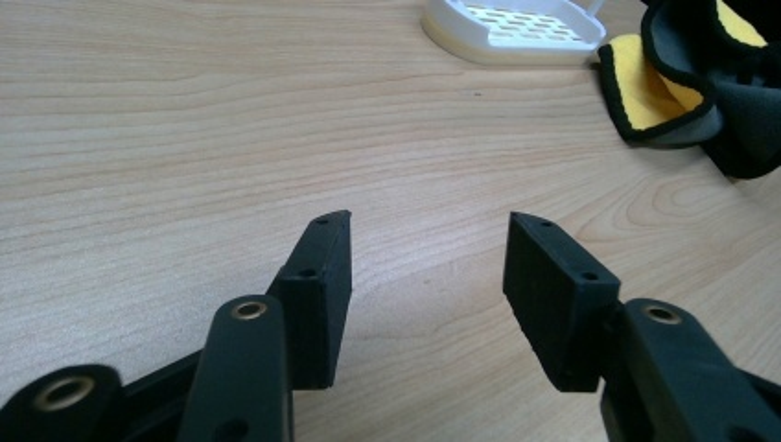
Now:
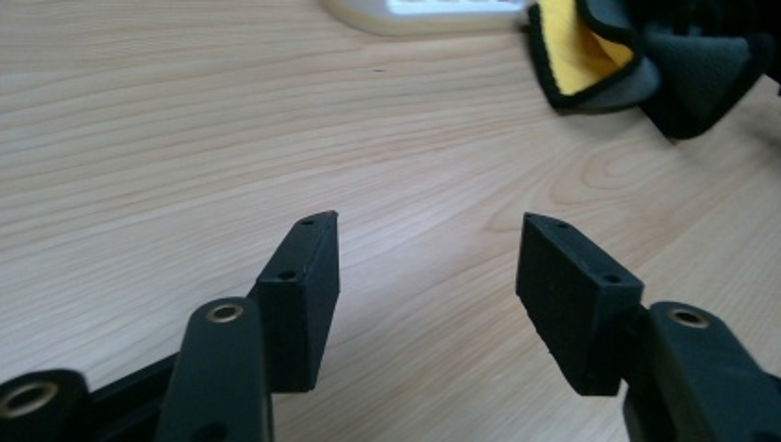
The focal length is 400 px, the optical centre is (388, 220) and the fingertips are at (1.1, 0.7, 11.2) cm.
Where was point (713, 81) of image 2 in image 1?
[777, 129]
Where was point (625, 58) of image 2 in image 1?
[695, 101]
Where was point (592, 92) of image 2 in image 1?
[664, 129]
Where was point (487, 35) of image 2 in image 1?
[564, 70]
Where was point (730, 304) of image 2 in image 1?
out of view
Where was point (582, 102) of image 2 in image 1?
[653, 137]
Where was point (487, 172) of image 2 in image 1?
[573, 190]
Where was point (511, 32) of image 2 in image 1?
[583, 68]
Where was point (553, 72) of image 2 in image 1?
[624, 108]
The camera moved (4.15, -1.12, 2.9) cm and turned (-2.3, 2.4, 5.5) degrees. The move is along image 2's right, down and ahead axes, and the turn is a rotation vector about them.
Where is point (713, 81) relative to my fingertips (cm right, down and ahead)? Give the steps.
Same point in image 1: (777, 129)
Lens distortion: small
With the camera's turn undone = (777, 129) rotated by (2.3, -2.4, -5.5) degrees = (739, 81)
Parallax in x = 739 - 713 = 26 px
Pixels from centre = 739 - 388 = 351 px
Depth = (focal length * move right - pixels from centre * move ahead) / parallax = (400 * 4.15 - 351 * 2.9) / 26 = (1660 - 1017.9) / 26 = 642.1 / 26 = 24.7 cm
Right of the camera ~ 20.3 cm
Down from the camera ~ -8.6 cm
Offset = (right, down, depth) - fingertips = (20.3, -8.6, 24.7) - (1.1, 0.7, 11.2) = (19.2, -9.3, 13.5) cm
Between the fingers? no
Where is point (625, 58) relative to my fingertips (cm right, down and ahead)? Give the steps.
Same point in image 1: (695, 101)
Lens distortion: small
With the camera's turn undone = (695, 101) rotated by (2.3, -2.4, -5.5) degrees = (660, 59)
Parallax in x = 660 - 625 = 35 px
Pixels from centre = 660 - 388 = 272 px
Depth = (focal length * move right - pixels from centre * move ahead) / parallax = (400 * 4.15 - 272 * 2.9) / 35 = (1660 - 788.8) / 35 = 871.2 / 35 = 24.9 cm
Right of the camera ~ 14.9 cm
Down from the camera ~ -10.2 cm
Offset = (right, down, depth) - fingertips = (14.9, -10.2, 24.9) - (1.1, 0.7, 11.2) = (13.8, -10.9, 13.7) cm
Between the fingers? no
